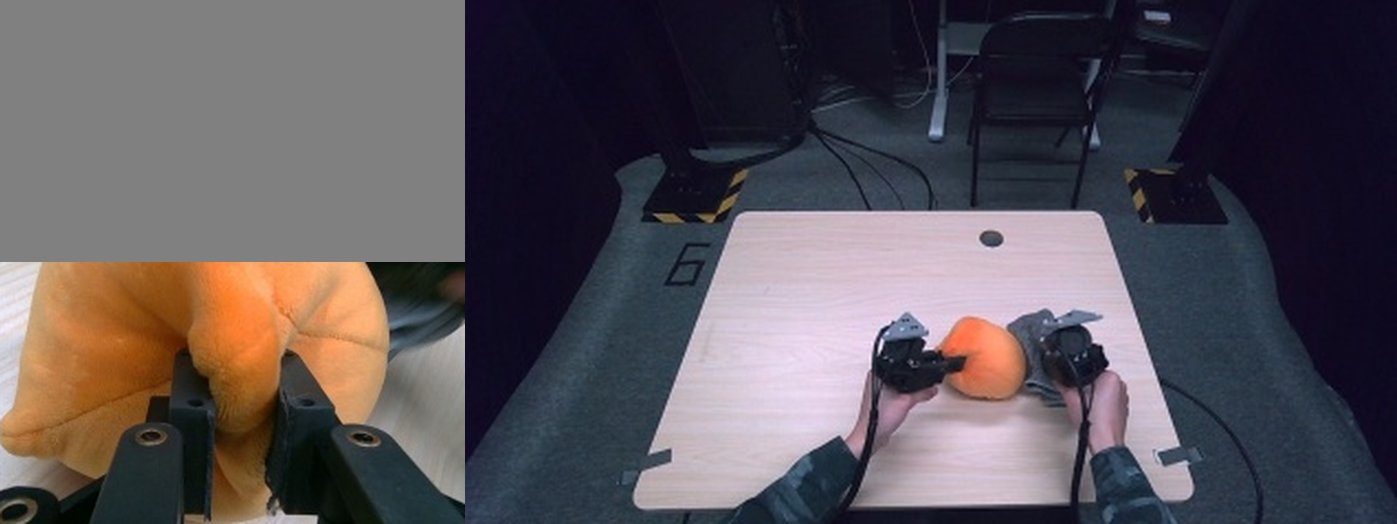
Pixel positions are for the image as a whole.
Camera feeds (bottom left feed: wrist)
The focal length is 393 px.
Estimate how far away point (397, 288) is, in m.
0.198
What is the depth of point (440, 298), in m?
0.191
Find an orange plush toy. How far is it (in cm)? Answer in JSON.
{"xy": [197, 304], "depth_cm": 8.2}
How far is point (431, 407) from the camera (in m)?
0.267
